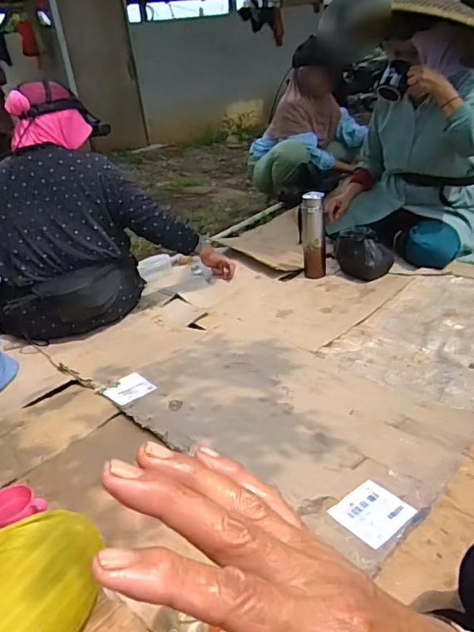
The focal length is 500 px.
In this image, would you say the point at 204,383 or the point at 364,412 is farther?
the point at 204,383

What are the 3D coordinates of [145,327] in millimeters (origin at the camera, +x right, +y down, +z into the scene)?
(-298, 36, 1612)

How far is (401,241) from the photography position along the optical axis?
6.413 feet

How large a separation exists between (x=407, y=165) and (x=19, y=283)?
4.818ft

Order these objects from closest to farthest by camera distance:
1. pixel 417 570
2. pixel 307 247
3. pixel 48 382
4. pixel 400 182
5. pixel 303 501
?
pixel 417 570, pixel 303 501, pixel 48 382, pixel 307 247, pixel 400 182

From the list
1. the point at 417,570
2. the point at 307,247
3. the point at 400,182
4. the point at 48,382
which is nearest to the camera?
the point at 417,570

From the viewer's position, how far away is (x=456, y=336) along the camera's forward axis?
1369 mm

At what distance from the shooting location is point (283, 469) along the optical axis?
947 mm

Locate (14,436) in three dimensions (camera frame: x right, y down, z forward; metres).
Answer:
(-0.500, 0.270, 1.119)

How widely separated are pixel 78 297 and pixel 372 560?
117.3 cm

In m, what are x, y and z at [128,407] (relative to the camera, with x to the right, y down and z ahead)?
(-0.250, 0.212, 1.146)

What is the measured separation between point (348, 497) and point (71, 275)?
1.079 m

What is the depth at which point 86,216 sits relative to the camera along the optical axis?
1.513 m

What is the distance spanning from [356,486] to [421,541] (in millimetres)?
140

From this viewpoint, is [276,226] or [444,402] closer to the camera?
[444,402]

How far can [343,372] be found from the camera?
1256 mm

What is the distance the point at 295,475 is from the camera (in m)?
0.931

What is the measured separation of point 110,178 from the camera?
1.539 m

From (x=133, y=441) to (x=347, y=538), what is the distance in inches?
18.26

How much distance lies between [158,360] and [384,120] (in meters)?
1.367

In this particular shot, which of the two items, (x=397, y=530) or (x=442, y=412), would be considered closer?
(x=397, y=530)

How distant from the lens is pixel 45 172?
1.468m

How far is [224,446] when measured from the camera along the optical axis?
1.006 meters
